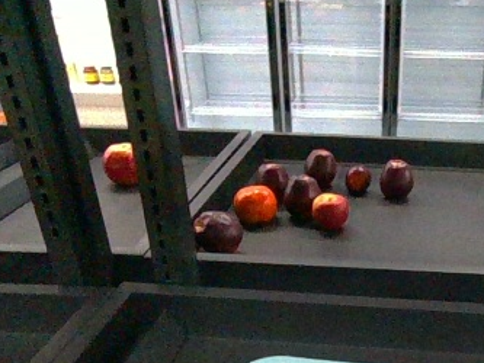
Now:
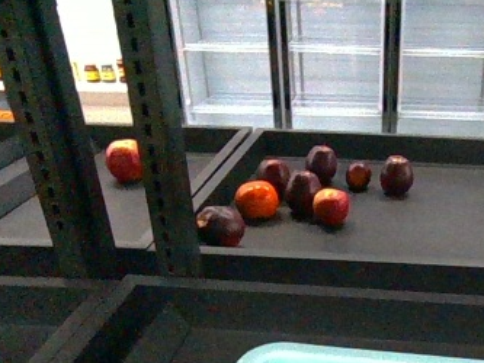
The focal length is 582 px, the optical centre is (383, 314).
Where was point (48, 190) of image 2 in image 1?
[42, 196]
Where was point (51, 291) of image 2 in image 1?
[46, 298]
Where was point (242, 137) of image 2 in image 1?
[240, 140]
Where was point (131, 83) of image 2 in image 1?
[126, 89]
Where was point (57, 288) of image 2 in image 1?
[52, 295]
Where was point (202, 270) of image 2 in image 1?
[199, 277]
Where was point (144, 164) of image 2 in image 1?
[140, 170]
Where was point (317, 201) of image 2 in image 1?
[316, 205]
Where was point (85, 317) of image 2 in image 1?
[79, 325]
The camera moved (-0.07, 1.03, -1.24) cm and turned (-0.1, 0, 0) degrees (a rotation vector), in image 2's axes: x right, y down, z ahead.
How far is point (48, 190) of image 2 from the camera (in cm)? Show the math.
In image 1: (42, 196)
Lens distortion: small
Corrected for the turn = (42, 196) rotated by (0.1, 0, 0) degrees = (42, 195)
Disparity in x = 42 - 48 = -6 px, too small to triangulate
Depth by eye ≈ 79.0 cm
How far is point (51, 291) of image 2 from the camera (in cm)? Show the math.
In image 1: (46, 298)
Lens distortion: small
Corrected for the turn = (46, 298) rotated by (0.1, 0, 0) degrees = (46, 297)
Disparity in y = 297 - 291 = 6 px, too small to triangulate
Depth by eye ≈ 83.9 cm
